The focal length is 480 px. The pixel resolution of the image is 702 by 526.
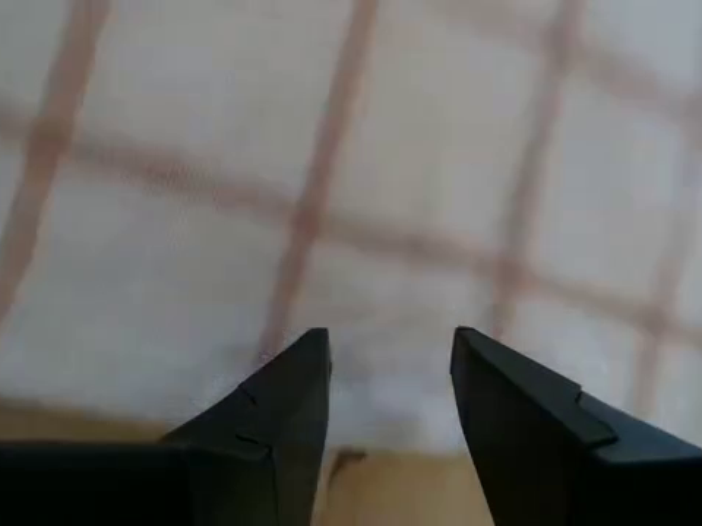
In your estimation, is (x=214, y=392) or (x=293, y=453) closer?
(x=293, y=453)

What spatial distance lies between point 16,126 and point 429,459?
0.422 ft

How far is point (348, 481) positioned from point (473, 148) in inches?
3.74

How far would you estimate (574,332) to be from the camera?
0.146 m

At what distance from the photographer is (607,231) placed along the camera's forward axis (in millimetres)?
148

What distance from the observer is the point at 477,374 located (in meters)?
0.087

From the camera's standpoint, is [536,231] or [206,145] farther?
[536,231]

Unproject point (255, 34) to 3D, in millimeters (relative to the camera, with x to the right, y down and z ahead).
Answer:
(-22, -53, 109)

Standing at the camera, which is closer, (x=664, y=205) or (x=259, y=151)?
(x=259, y=151)

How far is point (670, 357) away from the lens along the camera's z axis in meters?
0.160

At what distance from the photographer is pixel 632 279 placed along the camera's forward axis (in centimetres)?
15.3

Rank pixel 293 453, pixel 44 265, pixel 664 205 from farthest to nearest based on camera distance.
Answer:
pixel 664 205 > pixel 44 265 > pixel 293 453

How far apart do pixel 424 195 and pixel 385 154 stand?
1.5 cm

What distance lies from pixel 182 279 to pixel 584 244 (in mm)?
116

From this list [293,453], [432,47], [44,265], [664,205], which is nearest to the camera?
[293,453]

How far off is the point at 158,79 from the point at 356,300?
7.0 centimetres

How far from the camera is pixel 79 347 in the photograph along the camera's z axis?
0.101 meters

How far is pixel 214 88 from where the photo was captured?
108mm

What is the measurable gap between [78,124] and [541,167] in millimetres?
120

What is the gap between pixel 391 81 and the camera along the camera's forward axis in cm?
12.1

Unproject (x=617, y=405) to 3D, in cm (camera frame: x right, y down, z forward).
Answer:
(8.6, 4.6, 15.4)

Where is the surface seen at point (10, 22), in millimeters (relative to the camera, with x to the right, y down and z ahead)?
(-70, -49, 94)

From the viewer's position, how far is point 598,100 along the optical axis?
0.143m
